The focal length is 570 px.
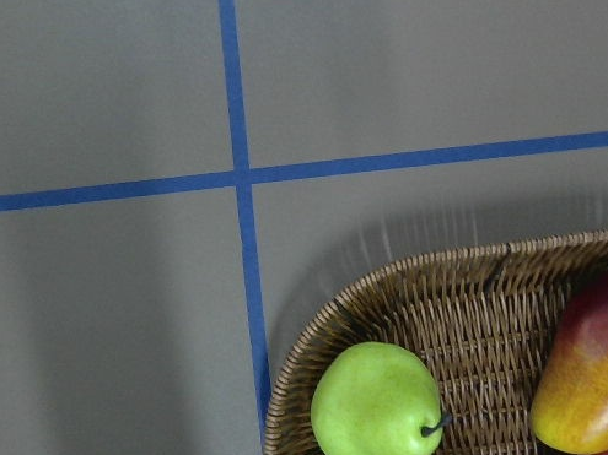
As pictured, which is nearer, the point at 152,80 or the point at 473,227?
the point at 152,80

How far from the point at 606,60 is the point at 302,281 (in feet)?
0.80

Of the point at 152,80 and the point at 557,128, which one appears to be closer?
the point at 152,80

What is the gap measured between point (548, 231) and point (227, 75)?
0.23 metres

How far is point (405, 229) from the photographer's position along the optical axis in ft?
1.21

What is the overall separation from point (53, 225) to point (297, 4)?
0.21 metres

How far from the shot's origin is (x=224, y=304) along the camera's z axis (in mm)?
363

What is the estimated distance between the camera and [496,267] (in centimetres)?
34.5

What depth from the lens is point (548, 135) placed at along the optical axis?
1.221ft

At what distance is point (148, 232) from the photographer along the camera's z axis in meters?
0.35

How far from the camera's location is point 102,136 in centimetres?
34.9

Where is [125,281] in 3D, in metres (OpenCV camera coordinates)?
(-0.113, 0.034, 0.357)

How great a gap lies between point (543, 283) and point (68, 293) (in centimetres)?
30.0

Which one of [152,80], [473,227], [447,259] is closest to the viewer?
[447,259]

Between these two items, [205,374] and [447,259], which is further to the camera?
[205,374]

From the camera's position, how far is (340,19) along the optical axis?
0.35 m

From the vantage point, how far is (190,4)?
34.7 cm

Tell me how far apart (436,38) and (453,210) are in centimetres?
11.1

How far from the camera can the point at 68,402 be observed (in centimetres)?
35.9

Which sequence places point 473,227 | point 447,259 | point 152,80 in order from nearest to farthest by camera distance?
point 447,259 < point 152,80 < point 473,227

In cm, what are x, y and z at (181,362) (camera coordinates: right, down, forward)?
(-7.9, 8.7, 36.4)

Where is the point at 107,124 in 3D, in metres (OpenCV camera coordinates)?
(-0.124, -0.065, 0.348)

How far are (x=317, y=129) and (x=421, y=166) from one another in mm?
71
